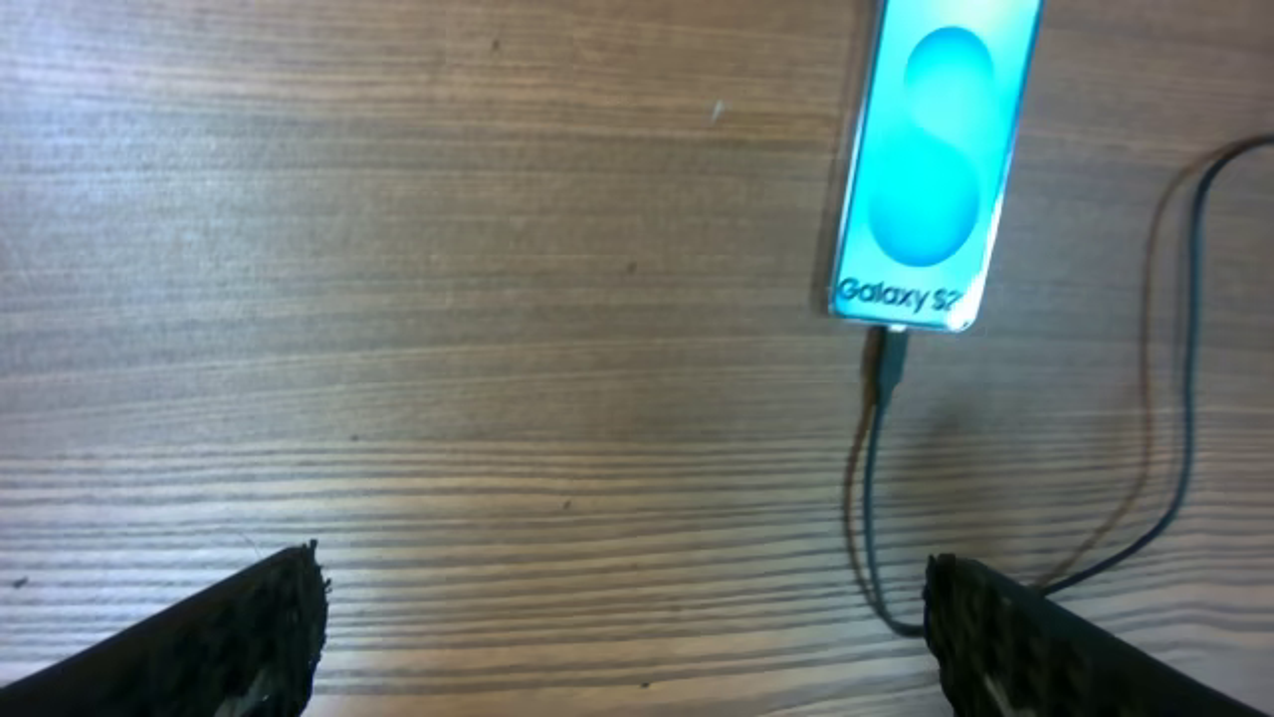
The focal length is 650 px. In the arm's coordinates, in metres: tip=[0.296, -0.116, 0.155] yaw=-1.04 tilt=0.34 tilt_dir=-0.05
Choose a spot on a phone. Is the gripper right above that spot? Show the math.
Phone: pixel (948, 70)
Spot straight below the gripper: (555, 371)
Offset right in the image: about 0.158 m
Offset up in the image: about 0.121 m
Image right, in the arm's axes = (cos(yaw), sin(yaw)) = (cos(-1.04), sin(-1.04)) = (0.506, -0.862)
Image up, in the arm's axes = (-sin(yaw), cos(yaw)) = (0.862, 0.506)
Move = offset right * image right + offset up * image up = 0.158 * (0.506, -0.862) + 0.121 * (0.862, 0.506) = (0.184, -0.075) m
Goal = tip + move = (0.296, -0.116) + (0.184, -0.075) = (0.480, -0.191) m
Distance to move = sqrt(0.184^2 + (-0.075)^2) = 0.199 m
Lined up (within 0.02 m)? 0.199 >= 0.02, so no
